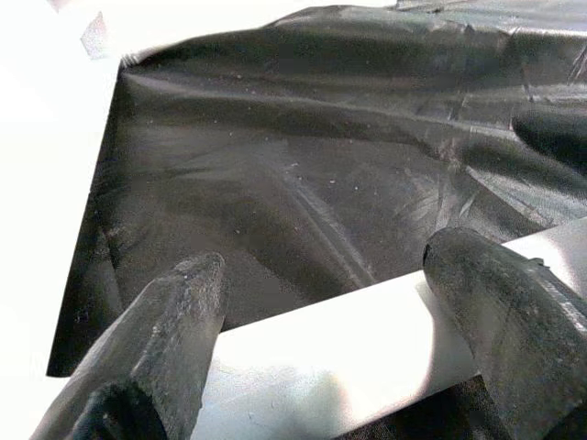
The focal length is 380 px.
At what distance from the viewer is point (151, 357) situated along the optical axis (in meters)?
0.06

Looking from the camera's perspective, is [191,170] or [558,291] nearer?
[558,291]

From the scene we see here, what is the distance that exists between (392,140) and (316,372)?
0.604 feet

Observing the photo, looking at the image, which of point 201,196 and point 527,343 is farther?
point 201,196

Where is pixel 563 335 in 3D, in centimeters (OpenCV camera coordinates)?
(4.3, 1.8, 6.0)

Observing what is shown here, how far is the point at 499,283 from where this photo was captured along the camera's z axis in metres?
0.07

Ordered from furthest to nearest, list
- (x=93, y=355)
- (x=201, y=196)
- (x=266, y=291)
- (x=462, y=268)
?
(x=201, y=196), (x=266, y=291), (x=462, y=268), (x=93, y=355)

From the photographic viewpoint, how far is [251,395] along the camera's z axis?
0.295 feet

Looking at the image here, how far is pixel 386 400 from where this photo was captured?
0.306 feet

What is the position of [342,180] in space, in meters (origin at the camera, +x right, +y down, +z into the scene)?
(0.026, -0.023, 0.213)

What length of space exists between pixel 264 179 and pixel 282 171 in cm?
1.3

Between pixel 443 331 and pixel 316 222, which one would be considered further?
pixel 316 222

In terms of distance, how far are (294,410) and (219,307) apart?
31 millimetres

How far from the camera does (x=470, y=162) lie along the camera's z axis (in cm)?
21.7

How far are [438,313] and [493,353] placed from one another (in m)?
0.03

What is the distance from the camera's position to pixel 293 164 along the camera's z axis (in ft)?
0.75

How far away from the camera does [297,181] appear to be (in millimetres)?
213

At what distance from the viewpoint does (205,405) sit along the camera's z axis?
3.50 inches

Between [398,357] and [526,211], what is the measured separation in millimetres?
130

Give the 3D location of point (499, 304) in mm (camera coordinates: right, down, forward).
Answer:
(39, 16, 73)

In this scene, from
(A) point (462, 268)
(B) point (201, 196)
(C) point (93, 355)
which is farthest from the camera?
(B) point (201, 196)

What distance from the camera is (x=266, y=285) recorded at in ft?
0.51
